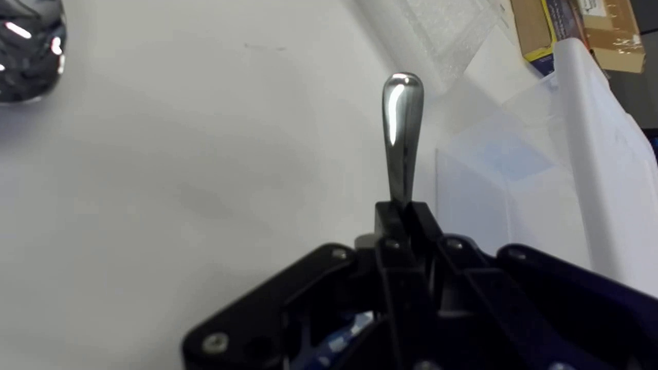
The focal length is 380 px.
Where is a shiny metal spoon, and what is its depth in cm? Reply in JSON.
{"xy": [403, 88], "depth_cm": 17.1}
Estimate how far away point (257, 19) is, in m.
0.235
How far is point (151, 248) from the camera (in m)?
0.161
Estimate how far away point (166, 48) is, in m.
0.188
